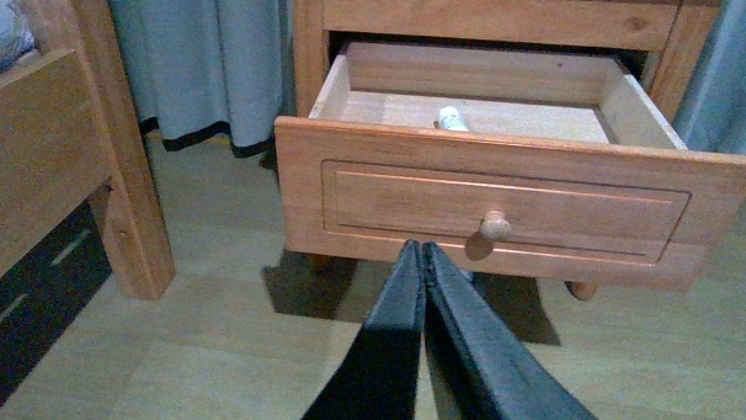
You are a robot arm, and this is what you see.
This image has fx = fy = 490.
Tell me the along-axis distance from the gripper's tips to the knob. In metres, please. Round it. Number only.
0.24
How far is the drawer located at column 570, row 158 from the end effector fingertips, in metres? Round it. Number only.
0.31
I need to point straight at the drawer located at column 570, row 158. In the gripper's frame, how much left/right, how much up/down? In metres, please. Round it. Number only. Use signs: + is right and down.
0.14, 0.12
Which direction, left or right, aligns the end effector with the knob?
right
